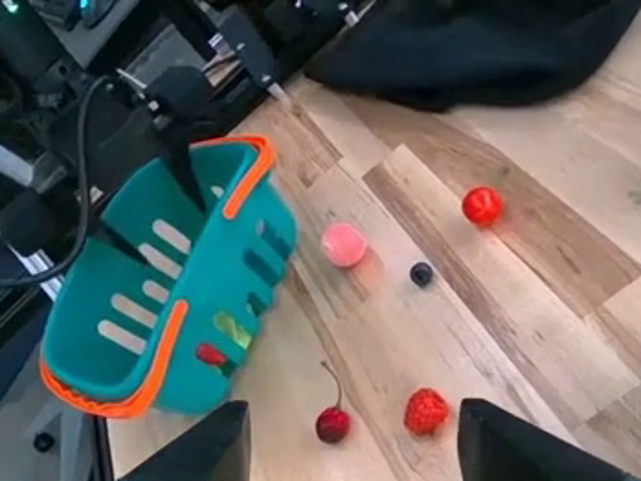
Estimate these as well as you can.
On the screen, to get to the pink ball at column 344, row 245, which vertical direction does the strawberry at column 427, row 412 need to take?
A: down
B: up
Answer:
B
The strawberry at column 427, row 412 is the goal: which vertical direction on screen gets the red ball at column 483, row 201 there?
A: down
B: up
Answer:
A
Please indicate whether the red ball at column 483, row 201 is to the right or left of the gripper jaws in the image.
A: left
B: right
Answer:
B
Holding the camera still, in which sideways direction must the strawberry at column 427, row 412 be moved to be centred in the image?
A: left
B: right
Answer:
A
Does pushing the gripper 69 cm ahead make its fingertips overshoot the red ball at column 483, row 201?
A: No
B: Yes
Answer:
B
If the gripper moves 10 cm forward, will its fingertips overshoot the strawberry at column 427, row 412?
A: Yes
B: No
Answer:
B
